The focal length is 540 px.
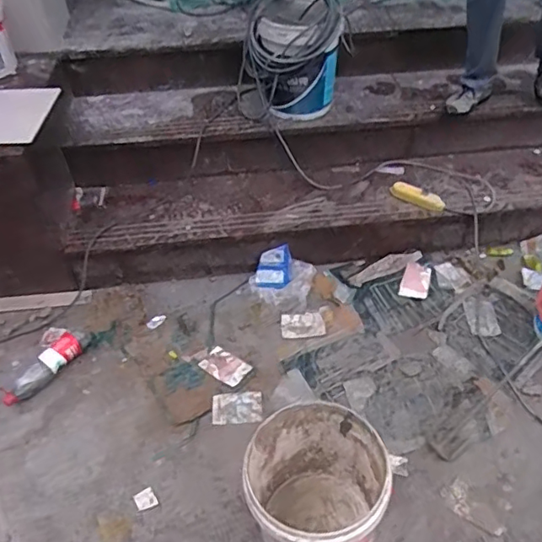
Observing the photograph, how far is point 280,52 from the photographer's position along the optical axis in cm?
182.4

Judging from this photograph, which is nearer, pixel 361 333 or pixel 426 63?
pixel 361 333

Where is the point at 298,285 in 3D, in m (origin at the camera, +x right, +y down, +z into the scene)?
(0.101, 0.052, 1.970)

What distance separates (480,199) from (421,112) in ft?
1.29

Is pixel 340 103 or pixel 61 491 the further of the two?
pixel 340 103

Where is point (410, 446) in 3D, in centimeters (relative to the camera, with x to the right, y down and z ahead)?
(39.9, 50.3, 156.1)

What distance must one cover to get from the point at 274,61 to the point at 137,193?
0.72 meters

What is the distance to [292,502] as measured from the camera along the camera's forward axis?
4.743ft

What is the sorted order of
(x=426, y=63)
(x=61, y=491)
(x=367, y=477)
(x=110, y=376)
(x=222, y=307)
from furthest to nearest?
(x=426, y=63) → (x=222, y=307) → (x=110, y=376) → (x=61, y=491) → (x=367, y=477)

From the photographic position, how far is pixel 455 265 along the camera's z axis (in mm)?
2006

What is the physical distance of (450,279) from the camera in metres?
1.97

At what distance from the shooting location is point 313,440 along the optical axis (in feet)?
4.57

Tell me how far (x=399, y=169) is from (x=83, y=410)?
55.18 inches

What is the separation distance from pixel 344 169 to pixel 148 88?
84.7 cm

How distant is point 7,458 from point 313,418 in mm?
919

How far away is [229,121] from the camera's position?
6.670 feet

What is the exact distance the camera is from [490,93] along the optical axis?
6.821ft

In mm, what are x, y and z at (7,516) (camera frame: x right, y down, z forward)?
(-707, 658, 1467)

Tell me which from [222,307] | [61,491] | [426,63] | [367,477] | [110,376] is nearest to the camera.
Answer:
[367,477]

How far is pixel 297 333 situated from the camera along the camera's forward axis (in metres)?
1.84

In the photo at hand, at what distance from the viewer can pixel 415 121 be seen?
6.696ft

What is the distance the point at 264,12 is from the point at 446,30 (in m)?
0.76

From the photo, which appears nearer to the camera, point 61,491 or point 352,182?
point 61,491
